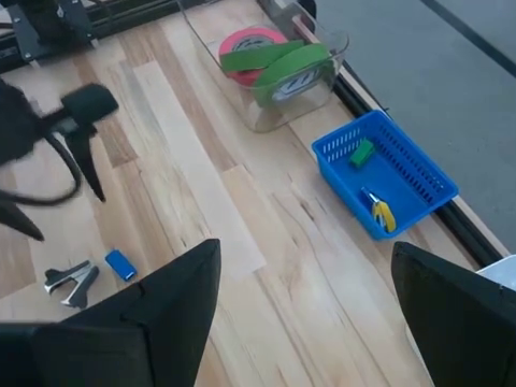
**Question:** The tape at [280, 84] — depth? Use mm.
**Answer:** 456 millimetres.

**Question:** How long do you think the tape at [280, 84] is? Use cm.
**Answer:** 10.9 centimetres.

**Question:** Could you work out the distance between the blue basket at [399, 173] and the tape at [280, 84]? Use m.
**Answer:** 0.202 metres.

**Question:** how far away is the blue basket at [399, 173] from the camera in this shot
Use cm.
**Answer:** 47.9 centimetres.

